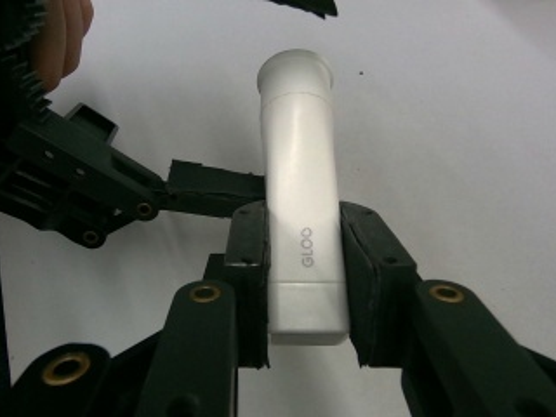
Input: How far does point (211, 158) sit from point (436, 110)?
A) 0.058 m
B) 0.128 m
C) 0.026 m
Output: B)
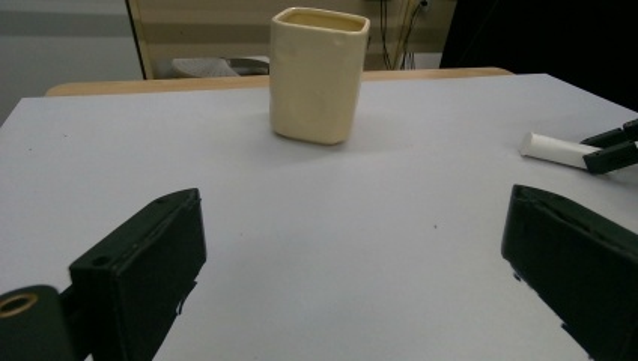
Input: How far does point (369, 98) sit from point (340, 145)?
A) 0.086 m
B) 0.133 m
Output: B)
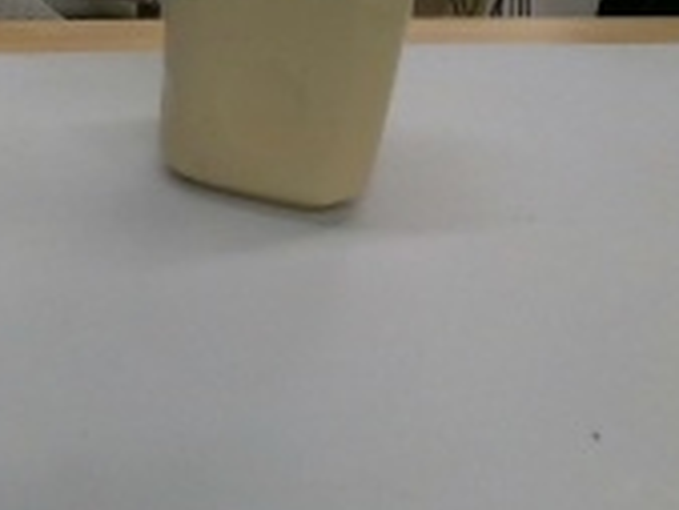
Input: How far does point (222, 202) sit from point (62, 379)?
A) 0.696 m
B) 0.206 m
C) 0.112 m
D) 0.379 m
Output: C)
